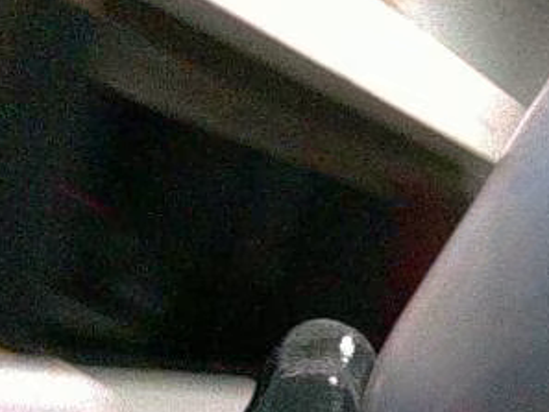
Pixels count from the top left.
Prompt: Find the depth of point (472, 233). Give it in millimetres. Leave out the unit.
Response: 59

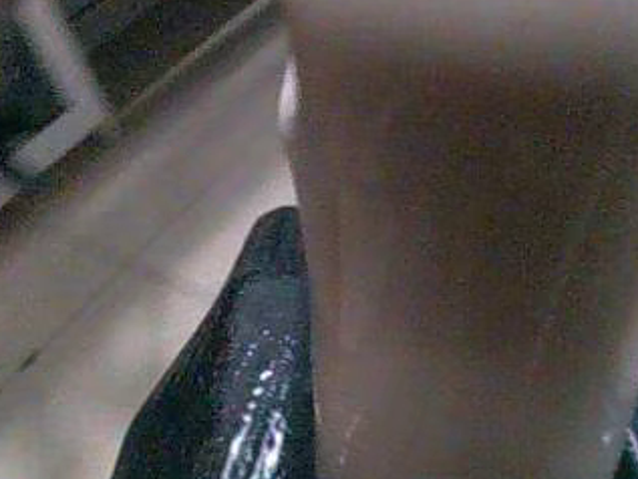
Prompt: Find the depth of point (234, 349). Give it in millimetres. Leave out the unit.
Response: 64

